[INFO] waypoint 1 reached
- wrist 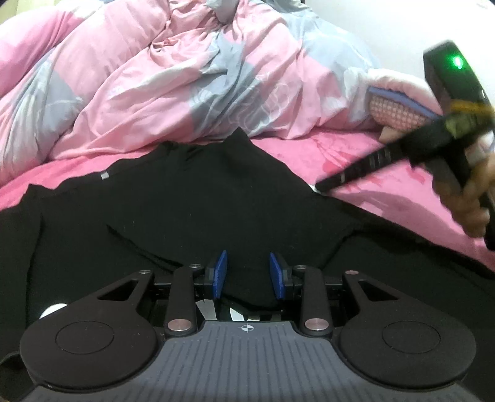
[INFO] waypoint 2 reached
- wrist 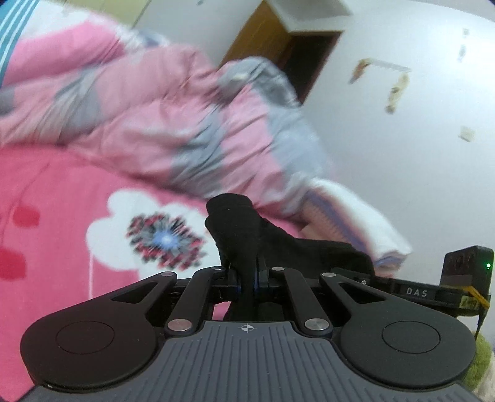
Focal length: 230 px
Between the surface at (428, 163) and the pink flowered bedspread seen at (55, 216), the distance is 160.5 cm.
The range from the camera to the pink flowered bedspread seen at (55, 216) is 22.9 cm.
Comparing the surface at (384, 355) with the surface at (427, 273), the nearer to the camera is the surface at (384, 355).
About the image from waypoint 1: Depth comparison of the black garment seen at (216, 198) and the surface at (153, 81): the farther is the surface at (153, 81).
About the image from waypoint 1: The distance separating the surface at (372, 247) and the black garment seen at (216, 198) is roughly 13.6 cm.
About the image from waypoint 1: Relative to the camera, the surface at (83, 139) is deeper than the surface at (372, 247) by 12.4 cm.
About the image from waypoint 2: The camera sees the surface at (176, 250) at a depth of 31.7 cm.
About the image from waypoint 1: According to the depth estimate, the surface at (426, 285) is 12.2 cm from the camera.
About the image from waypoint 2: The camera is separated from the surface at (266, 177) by 56.7 cm.
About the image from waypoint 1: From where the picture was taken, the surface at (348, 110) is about 40.7 cm away.
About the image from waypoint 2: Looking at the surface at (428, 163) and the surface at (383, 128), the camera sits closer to the surface at (428, 163).
